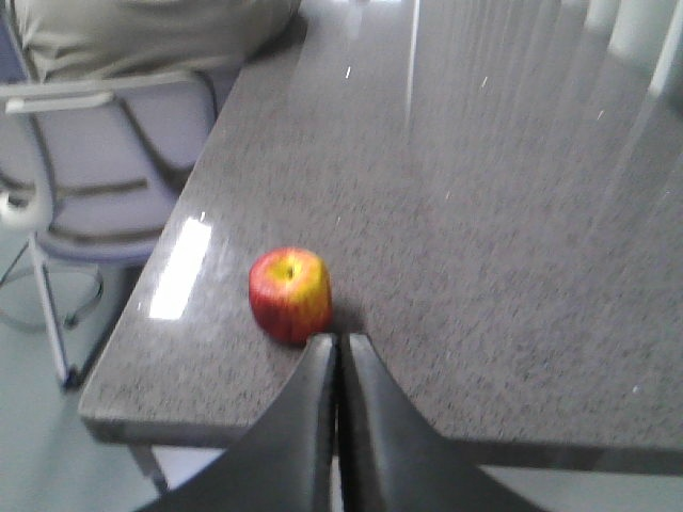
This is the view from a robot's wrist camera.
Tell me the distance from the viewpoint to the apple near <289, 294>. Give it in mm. 406 mm
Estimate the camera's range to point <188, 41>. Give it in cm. 86.7 cm
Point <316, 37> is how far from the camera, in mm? 1059 mm
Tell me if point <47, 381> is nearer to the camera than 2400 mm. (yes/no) yes
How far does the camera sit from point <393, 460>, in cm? 7.3 cm
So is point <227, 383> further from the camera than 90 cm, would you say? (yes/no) no
